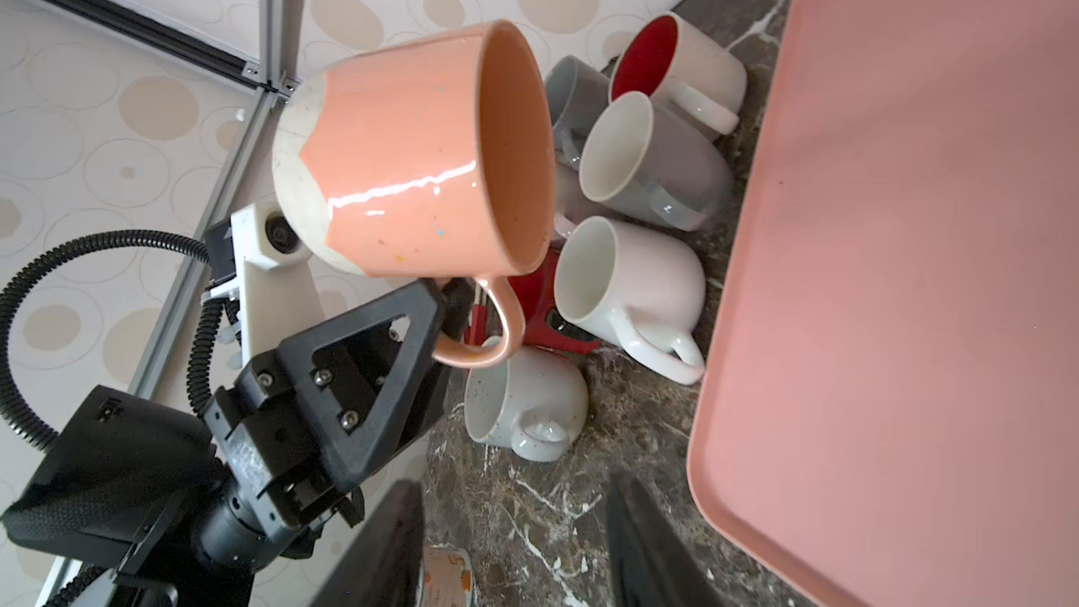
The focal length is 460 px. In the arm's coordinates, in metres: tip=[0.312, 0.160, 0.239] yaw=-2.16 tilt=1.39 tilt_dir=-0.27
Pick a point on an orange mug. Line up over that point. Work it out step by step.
Orange mug: at (413, 139)
Where the gripper would land: (1007, 576)
Gap right in the image ≈ -0.002 m
Gap up in the image ≈ 0.093 m
Image right, in the arm's axes = (cos(yaw), sin(yaw)) = (cos(-2.16), sin(-2.16)) = (-0.556, -0.831)
Image up, in the arm's axes = (-sin(yaw), cos(yaw)) = (0.831, -0.556)
Move = gap right × image right + gap up × image up = -0.002 × (-0.556, -0.831) + 0.093 × (0.831, -0.556) = (0.078, -0.050) m
New position = tip + move = (0.312, 0.160) + (0.078, -0.050) = (0.390, 0.110) m
Distance to move = √(0.078² + (-0.050)²) = 0.093 m
Already lined up (within 0.02 m)? 0.093 ≥ 0.02, so no
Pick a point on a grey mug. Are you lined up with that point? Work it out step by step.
Grey mug: at (654, 173)
Where the gripper would land: (1007, 576)
Gap right in the image ≈ -0.035 m
Gap up in the image ≈ 0.210 m
Image right, in the arm's axes = (cos(yaw), sin(yaw)) = (cos(-2.16), sin(-2.16)) = (-0.556, -0.831)
Image up, in the arm's axes = (-sin(yaw), cos(yaw)) = (0.831, -0.556)
Move = gap right × image right + gap up × image up = -0.035 × (-0.556, -0.831) + 0.210 × (0.831, -0.556) = (0.194, -0.088) m
New position = tip + move = (0.312, 0.160) + (0.194, -0.088) = (0.506, 0.072) m
Distance to move = √(0.194² + (-0.088)²) = 0.213 m
Lined up (within 0.02 m)? 0.213 ≥ 0.02, so no
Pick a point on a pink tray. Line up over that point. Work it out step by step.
Pink tray: at (933, 449)
Where the gripper would land: (1007, 576)
Gap right in the image ≈ 0.000 m
Gap up in the image ≈ 0.045 m
Image right, in the arm's axes = (cos(yaw), sin(yaw)) = (cos(-2.16), sin(-2.16)) = (-0.556, -0.831)
Image up, in the arm's axes = (-sin(yaw), cos(yaw)) = (0.831, -0.556)
Move = gap right × image right + gap up × image up = 0.000 × (-0.556, -0.831) + 0.045 × (0.831, -0.556) = (0.037, -0.025) m
New position = tip + move = (0.312, 0.160) + (0.037, -0.025) = (0.349, 0.135) m
Distance to move = √(0.037² + (-0.025)²) = 0.045 m
Already lined up (within 0.02 m)? 0.045 ≥ 0.02, so no
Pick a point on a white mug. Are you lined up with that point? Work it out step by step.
White mug: at (632, 286)
Where the gripper would land: (1007, 576)
Gap right in the image ≈ -0.092 m
Gap up in the image ≈ 0.165 m
Image right, in the arm's axes = (cos(yaw), sin(yaw)) = (cos(-2.16), sin(-2.16)) = (-0.556, -0.831)
Image up, in the arm's axes = (-sin(yaw), cos(yaw)) = (0.831, -0.556)
Move = gap right × image right + gap up × image up = -0.092 × (-0.556, -0.831) + 0.165 × (0.831, -0.556) = (0.188, -0.015) m
New position = tip + move = (0.312, 0.160) + (0.188, -0.015) = (0.500, 0.145) m
Distance to move = √(0.188² + (-0.015)²) = 0.189 m
Lined up (within 0.02 m)? 0.189 ≥ 0.02, so no
